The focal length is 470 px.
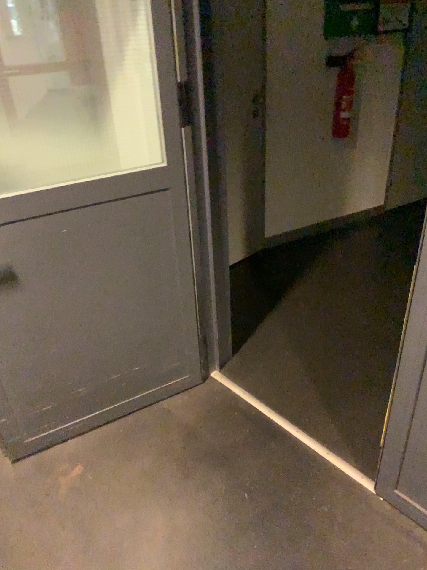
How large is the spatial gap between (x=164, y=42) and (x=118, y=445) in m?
1.49

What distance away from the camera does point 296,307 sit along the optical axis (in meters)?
2.69

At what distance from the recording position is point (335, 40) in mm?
2885

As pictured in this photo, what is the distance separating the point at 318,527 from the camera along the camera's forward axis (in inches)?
61.4

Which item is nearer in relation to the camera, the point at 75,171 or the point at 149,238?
the point at 75,171

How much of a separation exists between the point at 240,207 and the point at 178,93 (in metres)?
1.51

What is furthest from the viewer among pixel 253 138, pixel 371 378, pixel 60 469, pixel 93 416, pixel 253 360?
pixel 253 138

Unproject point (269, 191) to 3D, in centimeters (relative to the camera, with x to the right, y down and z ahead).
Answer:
(38, -58, 315)

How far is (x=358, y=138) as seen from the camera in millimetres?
3359

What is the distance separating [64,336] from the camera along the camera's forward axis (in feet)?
5.66

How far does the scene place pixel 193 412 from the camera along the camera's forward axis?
203 cm

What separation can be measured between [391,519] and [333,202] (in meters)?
2.40

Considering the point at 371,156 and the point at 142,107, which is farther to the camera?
the point at 371,156

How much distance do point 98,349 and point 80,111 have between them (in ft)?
2.86

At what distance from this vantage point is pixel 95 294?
1.72 m

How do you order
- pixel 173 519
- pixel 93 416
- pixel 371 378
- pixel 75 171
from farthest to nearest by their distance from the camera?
pixel 371 378
pixel 93 416
pixel 173 519
pixel 75 171

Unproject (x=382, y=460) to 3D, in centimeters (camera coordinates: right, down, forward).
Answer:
(55, 59, 154)

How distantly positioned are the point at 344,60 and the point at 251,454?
2.49 metres

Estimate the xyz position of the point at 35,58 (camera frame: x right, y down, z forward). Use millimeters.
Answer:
(-491, -612, 1314)

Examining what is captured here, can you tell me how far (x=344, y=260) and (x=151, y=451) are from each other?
1857 millimetres

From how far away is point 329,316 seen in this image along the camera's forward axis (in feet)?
8.49

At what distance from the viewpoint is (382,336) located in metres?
2.40

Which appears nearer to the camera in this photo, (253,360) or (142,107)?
(142,107)
